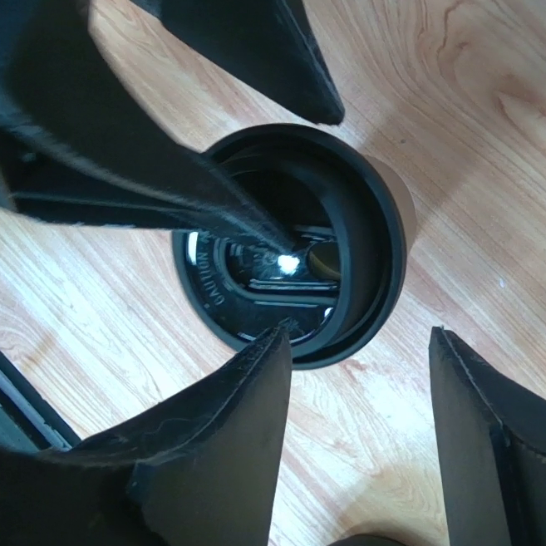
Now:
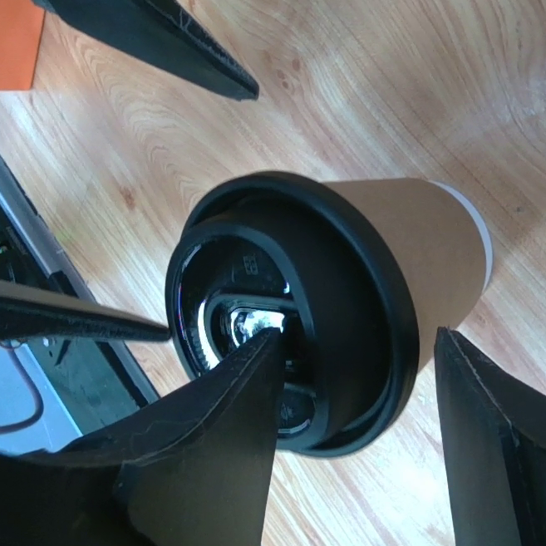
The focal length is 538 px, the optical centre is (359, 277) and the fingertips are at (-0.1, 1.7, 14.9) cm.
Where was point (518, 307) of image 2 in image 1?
[420, 237]
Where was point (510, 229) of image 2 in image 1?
[396, 158]
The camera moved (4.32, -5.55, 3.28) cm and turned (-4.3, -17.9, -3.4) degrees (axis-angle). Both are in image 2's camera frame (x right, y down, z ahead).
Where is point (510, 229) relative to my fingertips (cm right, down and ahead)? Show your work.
In image 1: (396, 158)
Lens distortion: small
With the camera's turn undone = (396, 158) rotated by (4.3, 17.9, 3.4) degrees = (587, 111)
Disparity in y = 111 - 229 = -118 px
Pixels from centre = 111 - 277 = -166 px
Depth = (focal length · move down - pixels from centre · move ahead) / disparity = (538 · (-5.55) - (-166) · 3.28) / (-118) = (-2985.9 - (-544.48)) / (-118) = -2441.42 / (-118) = 20.7 cm
Right of the camera = (x - centre x) · depth / focal length = (510 - 359) · 20.7 / 538 = 5.8 cm
Down from the camera = (y - centre y) · depth / focal length = (229 - 277) · 20.7 / 538 = -1.8 cm
Offset = (right, down, depth) - fingertips = (5.8, -1.8, 20.7) - (-0.1, 1.7, 14.9) = (5.9, -3.5, 5.8) cm
Is that point where the fingertips would close? no
